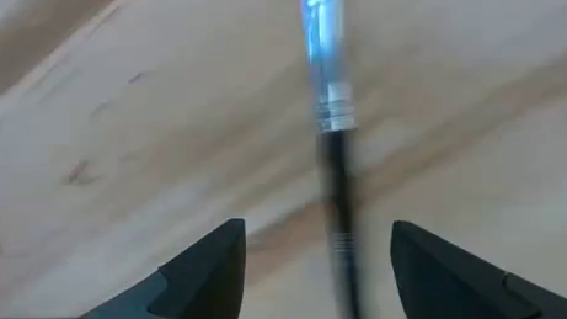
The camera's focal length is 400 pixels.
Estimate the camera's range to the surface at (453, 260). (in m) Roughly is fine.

Around 0.08 m

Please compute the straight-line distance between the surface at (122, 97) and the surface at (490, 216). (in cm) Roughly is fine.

Around 13 cm

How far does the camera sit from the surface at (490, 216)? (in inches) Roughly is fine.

Around 5 in

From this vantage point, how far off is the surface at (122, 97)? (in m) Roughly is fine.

Around 0.14 m

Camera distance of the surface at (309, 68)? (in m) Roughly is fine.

Around 0.12 m

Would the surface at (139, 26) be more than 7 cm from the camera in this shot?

Yes

